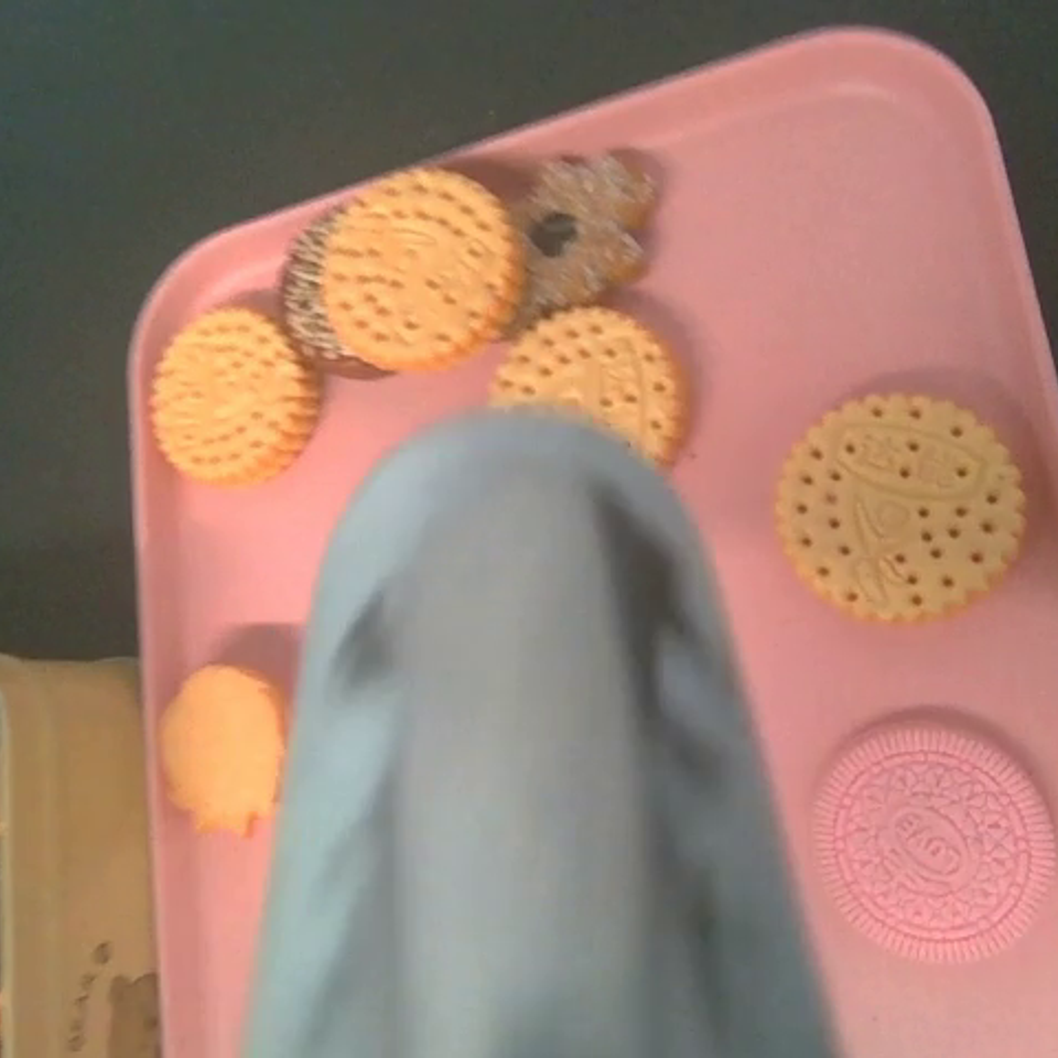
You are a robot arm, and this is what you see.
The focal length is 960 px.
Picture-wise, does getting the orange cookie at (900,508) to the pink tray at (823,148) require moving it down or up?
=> Up
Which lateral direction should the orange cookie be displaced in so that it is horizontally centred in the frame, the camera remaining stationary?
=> Left
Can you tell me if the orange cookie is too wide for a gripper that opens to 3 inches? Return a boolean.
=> False
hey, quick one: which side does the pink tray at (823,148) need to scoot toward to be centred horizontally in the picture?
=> Left
